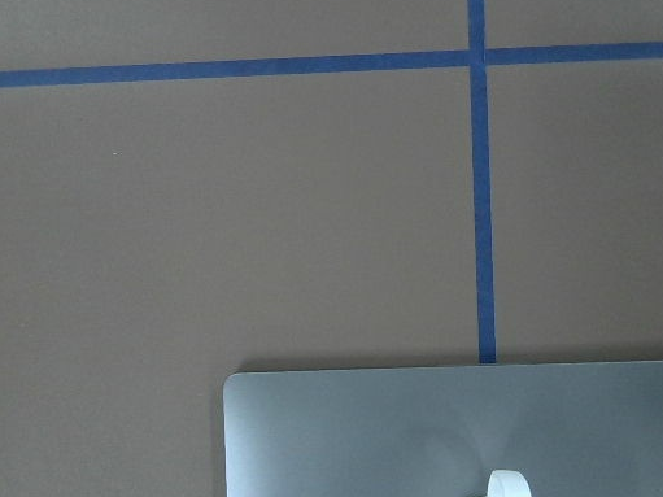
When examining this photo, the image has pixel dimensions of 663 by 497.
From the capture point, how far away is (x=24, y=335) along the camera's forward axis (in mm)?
382

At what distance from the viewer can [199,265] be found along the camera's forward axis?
1.227 feet

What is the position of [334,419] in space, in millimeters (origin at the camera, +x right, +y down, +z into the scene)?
(2, 96, 355)

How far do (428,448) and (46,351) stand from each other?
0.227 metres

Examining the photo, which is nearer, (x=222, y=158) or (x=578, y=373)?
(x=578, y=373)

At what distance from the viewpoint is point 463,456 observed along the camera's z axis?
0.347 m

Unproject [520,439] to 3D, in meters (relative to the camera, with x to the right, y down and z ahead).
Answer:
(0.105, 0.106, 0.344)

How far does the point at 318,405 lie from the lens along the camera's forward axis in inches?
14.03

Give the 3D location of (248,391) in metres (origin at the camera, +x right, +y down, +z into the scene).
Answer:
(-0.046, 0.080, 0.361)

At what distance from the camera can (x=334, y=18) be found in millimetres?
373

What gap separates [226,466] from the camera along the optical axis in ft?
1.178

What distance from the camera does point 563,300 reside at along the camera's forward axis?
13.89 inches

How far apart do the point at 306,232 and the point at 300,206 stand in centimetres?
1.6

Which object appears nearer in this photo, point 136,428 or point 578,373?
point 578,373

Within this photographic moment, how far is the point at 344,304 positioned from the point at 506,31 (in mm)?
184

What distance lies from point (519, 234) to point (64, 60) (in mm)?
286

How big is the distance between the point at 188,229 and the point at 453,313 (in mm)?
160

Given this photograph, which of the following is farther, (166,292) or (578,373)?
(166,292)

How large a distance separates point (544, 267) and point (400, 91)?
5.18 inches

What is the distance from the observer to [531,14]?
0.362m

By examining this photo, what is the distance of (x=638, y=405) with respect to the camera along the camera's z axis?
1.112ft
